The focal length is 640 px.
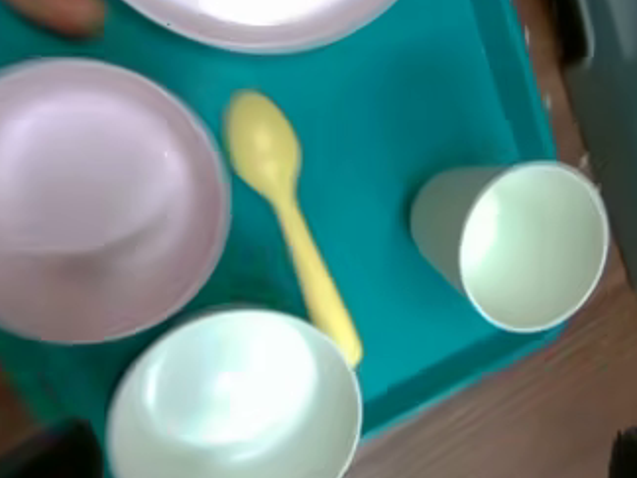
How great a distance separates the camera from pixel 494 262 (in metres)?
0.315

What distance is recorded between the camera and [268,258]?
1.121ft

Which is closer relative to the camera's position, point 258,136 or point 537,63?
point 258,136

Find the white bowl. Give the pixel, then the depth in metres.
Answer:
(234, 419), 0.337 metres

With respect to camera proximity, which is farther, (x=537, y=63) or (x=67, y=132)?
(x=537, y=63)

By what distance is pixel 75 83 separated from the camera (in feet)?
0.899

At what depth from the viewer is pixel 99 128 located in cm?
29.8

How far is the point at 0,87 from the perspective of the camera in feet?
0.844

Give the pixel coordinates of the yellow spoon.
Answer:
[288,213]

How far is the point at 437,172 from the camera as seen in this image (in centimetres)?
35.2

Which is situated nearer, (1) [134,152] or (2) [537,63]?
(1) [134,152]

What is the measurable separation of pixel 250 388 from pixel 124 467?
6.8 centimetres

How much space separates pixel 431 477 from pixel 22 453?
36.1 centimetres

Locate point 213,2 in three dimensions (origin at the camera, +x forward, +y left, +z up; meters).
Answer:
(0.297, 0.048, 0.110)

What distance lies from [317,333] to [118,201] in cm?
11.5

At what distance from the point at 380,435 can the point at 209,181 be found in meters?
0.194

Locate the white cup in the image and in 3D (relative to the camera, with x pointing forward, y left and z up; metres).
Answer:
(516, 242), at (0.309, -0.097, -0.002)

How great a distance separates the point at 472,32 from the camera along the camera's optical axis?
1.110 ft

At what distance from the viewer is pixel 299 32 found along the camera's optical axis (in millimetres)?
304

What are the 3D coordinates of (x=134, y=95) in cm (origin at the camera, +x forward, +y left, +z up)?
(27.8, 7.8, 6.2)

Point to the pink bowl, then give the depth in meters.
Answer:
[73, 191], 0.306 meters
